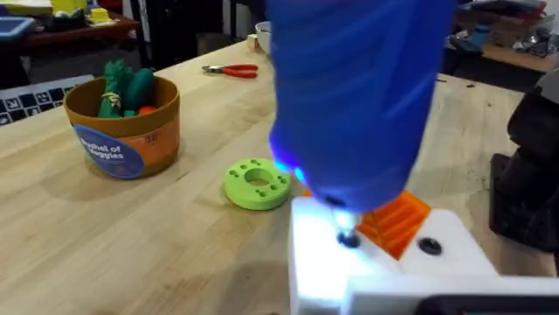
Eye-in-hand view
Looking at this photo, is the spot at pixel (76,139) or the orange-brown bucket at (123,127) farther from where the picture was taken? the spot at pixel (76,139)
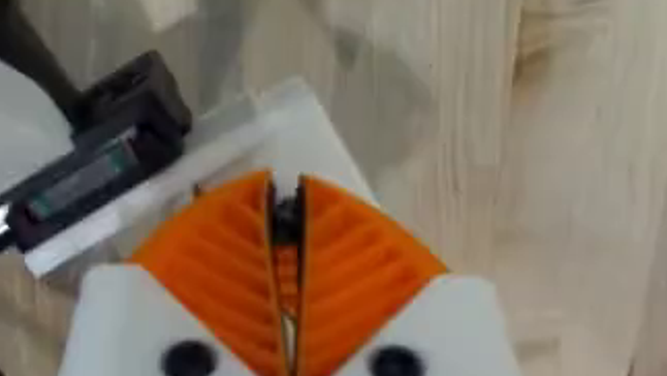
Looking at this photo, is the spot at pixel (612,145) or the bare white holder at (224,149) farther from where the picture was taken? the spot at pixel (612,145)
